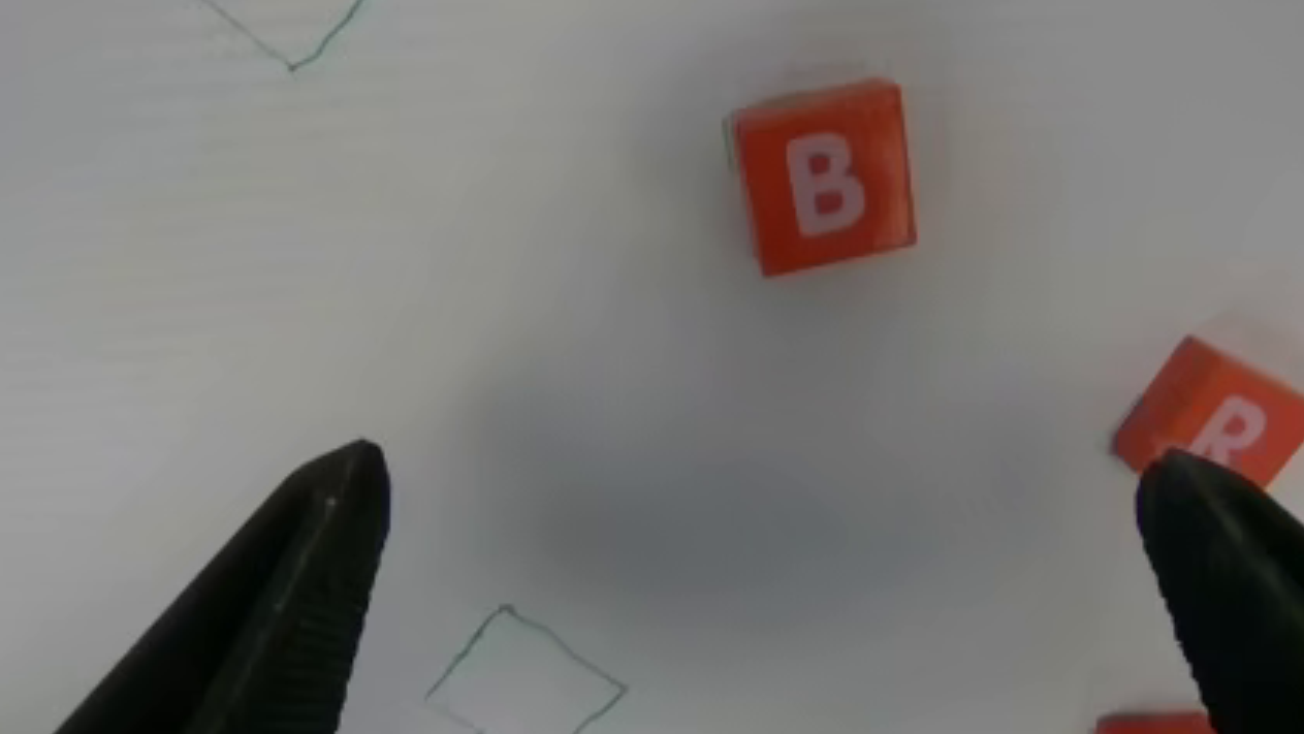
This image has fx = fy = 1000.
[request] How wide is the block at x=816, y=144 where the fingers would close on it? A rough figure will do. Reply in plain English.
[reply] To fit around the block at x=816, y=144, the fingers should spread 3 centimeters.
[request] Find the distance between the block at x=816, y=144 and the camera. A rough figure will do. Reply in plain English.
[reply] Relative to the camera, the block at x=816, y=144 sits at a depth of 18 centimeters.
